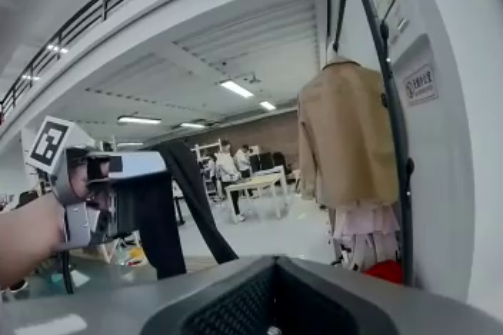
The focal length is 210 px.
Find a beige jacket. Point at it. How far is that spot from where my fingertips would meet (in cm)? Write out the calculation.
Where the fingertips would meet: pixel (269, 253), depth ≈ 10.7 cm
Beige jacket: pixel (347, 168), depth ≈ 103.5 cm
Ahead = object depth − fingertip depth = 103.5 − 10.7 = 92.8 cm
Right of the fingertips ≈ 32.6 cm
Down from the fingertips ≈ 2.8 cm
Distance = √(ahead² + right² + down²) = √(92.8² + 32.6² + 2.8²) = 98.4 cm
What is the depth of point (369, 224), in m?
1.201
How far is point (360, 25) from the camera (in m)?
1.173
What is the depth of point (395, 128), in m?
0.432
